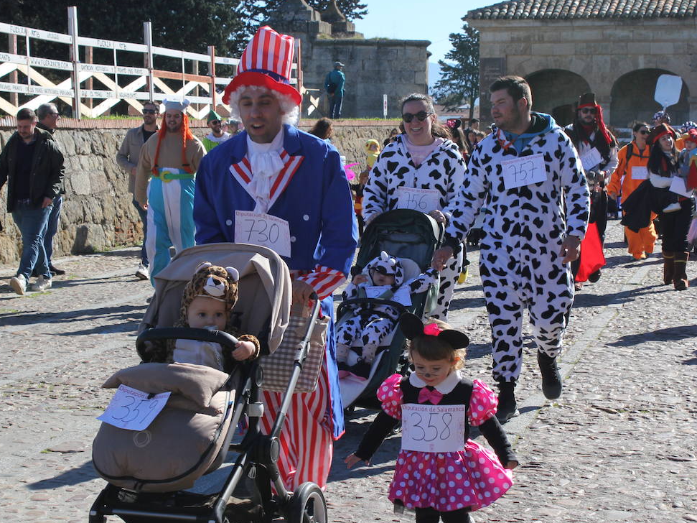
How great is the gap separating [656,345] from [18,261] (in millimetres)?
8403

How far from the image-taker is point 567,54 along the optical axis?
44643mm

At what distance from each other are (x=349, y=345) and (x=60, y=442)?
166 centimetres

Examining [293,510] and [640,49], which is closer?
[293,510]

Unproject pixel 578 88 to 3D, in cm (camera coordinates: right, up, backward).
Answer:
(972, 731, -4600)

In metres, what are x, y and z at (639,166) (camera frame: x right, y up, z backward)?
(3.69, 1.21, -13.79)

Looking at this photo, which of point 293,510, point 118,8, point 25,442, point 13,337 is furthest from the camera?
point 118,8

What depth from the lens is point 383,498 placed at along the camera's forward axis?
4.73m

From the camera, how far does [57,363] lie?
300 inches

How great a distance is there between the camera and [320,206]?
4.32m

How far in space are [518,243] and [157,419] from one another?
10.5 ft

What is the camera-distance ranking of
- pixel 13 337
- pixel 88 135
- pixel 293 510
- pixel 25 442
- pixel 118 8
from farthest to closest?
pixel 118 8
pixel 88 135
pixel 13 337
pixel 25 442
pixel 293 510

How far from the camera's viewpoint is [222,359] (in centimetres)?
364

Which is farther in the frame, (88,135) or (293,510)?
(88,135)

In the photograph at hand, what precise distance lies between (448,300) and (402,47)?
36514mm

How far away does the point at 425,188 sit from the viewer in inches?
267

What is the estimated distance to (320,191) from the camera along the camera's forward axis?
4.30 m

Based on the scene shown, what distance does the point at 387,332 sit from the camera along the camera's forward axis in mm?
6031

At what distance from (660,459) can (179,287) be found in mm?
2728

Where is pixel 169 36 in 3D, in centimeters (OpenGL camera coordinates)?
(-650, 815, -3880)

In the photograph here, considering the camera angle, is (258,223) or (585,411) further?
(585,411)

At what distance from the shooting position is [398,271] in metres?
6.38

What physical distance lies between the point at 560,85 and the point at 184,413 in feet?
146
